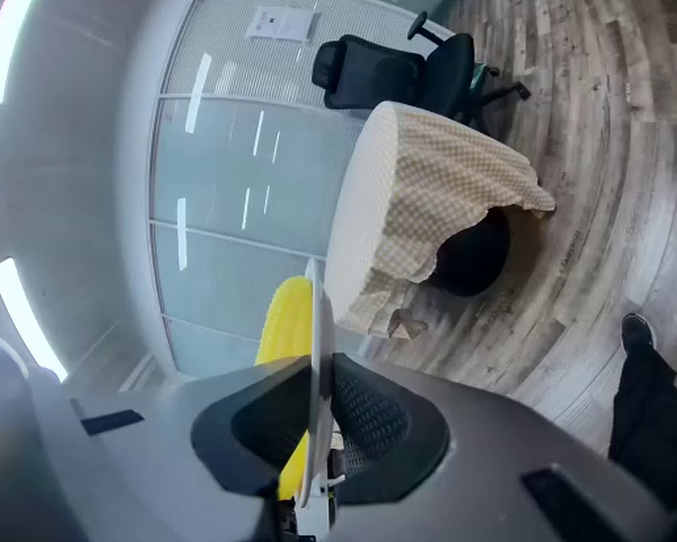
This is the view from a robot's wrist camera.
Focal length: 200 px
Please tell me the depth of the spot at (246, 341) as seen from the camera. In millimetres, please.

1942 millimetres

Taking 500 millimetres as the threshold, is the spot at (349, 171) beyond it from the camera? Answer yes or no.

yes

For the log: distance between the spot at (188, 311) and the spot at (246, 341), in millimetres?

688 millimetres

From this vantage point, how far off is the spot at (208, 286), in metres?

1.623 metres

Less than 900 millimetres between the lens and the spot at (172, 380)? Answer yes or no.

no

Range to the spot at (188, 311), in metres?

1.726 metres

